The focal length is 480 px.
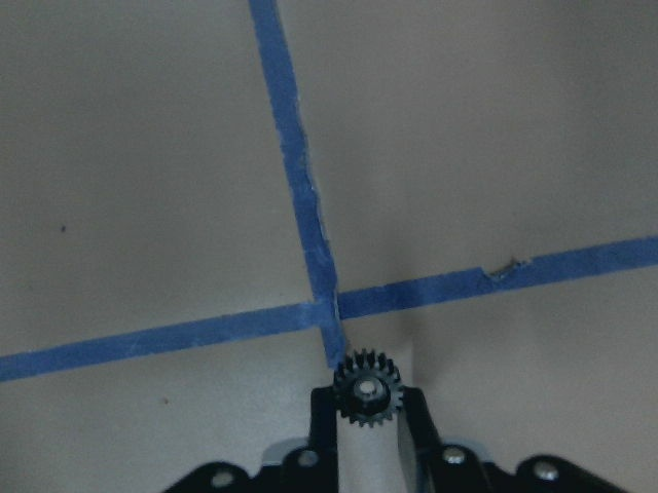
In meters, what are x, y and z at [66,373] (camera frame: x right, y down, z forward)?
(-0.105, 0.050, 0.189)

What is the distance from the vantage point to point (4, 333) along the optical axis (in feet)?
0.621

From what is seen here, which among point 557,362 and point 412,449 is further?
point 557,362

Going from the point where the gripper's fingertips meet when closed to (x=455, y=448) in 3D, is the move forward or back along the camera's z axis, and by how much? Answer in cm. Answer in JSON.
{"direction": "back", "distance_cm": 4.6}

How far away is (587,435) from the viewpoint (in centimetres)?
17.0

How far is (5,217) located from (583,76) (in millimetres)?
211

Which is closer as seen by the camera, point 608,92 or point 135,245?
point 608,92

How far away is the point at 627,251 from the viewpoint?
15.9cm

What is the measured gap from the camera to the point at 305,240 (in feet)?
0.557

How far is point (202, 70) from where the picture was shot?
0.165m

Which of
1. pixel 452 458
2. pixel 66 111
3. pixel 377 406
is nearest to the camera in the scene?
pixel 452 458

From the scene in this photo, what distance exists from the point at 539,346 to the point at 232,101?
0.136m

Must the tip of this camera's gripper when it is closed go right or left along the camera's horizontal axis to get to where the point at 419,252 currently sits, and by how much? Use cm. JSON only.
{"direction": "right", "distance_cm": 1.9}

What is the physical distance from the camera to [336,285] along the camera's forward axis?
171 millimetres

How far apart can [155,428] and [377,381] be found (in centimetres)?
9.5

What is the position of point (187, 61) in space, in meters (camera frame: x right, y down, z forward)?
(-0.050, -0.064, 0.165)

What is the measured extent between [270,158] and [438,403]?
0.106 metres

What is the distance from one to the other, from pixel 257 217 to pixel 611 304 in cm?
12.5

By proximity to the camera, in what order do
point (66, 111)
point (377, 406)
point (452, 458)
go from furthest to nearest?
1. point (66, 111)
2. point (377, 406)
3. point (452, 458)

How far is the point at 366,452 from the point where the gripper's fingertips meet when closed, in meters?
0.028

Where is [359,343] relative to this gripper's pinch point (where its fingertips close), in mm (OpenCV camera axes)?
(-2, -22, 13)

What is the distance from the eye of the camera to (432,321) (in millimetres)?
169

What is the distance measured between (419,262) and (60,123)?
0.457 ft

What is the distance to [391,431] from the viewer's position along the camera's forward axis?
0.581ft

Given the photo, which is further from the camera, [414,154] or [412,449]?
[414,154]

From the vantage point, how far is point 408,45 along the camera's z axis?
156mm

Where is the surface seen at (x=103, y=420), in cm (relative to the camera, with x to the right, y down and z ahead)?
(-9.1, 6.9, 19.0)
